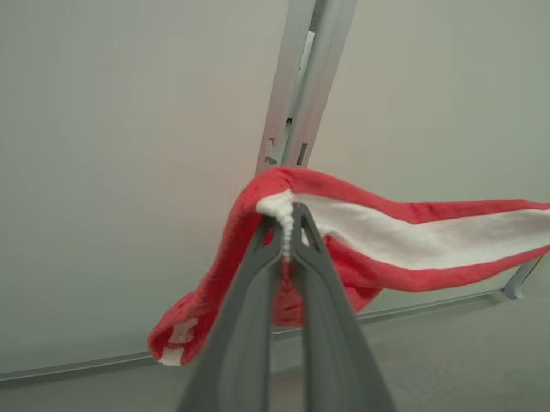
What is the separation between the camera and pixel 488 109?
462 millimetres

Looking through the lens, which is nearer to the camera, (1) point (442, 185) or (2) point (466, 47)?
(2) point (466, 47)

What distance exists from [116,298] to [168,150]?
10.17 inches

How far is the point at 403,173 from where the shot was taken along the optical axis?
478 mm

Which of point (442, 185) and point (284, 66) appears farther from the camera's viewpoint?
point (442, 185)

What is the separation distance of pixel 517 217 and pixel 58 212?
0.454 meters

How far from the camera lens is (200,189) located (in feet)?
1.238

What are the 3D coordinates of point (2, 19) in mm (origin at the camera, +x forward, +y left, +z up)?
(229, 244, 167)

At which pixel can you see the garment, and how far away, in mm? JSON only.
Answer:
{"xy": [425, 240], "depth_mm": 172}

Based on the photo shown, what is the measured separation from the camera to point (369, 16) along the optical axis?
0.326m

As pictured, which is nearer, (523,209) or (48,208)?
(523,209)

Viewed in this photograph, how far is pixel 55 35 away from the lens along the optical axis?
0.810 ft

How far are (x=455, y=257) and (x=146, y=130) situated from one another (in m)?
0.323

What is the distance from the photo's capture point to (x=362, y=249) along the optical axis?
162 millimetres

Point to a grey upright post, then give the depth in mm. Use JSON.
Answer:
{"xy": [299, 86], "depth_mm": 344}

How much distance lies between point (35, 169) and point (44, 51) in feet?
0.418

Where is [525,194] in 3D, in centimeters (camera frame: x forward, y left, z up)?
(63.4, -59.3, 2.7)

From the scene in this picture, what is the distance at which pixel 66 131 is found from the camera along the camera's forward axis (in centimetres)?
29.3

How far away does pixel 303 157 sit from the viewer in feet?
1.317
